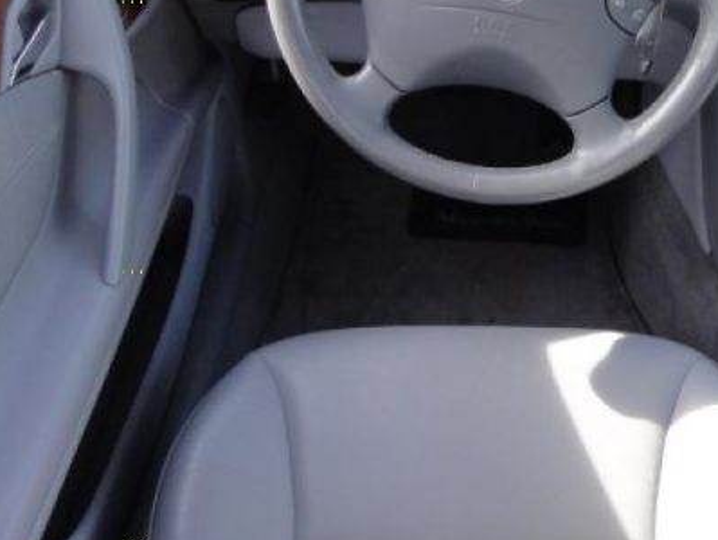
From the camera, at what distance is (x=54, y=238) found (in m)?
1.54

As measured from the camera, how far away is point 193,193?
1996 millimetres

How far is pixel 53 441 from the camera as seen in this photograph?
1334 mm

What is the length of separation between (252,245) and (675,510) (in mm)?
1119

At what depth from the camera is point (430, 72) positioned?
58.4 inches

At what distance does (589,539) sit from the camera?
133 cm

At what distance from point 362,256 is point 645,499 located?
121cm

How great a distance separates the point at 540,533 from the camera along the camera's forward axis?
134 centimetres

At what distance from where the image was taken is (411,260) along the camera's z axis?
2.46 metres

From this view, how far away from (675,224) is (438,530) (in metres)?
0.92

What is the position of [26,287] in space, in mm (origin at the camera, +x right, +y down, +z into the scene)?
(-385, 18, 1459)

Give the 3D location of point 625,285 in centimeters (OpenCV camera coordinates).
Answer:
(52, 3, 233)

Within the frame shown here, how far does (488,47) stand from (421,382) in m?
0.41

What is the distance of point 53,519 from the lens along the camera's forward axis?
1.42 meters

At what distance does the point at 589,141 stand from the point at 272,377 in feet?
1.56

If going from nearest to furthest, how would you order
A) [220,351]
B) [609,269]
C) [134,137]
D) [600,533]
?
[600,533] < [134,137] < [220,351] < [609,269]

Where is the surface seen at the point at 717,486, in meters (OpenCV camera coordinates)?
(0.39, 0.24, 1.30)

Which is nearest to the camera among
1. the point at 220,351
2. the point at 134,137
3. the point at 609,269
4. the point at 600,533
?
the point at 600,533

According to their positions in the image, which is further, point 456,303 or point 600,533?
point 456,303

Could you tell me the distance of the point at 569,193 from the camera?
1432 millimetres

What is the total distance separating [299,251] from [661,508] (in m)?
1.29

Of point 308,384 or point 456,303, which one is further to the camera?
point 456,303
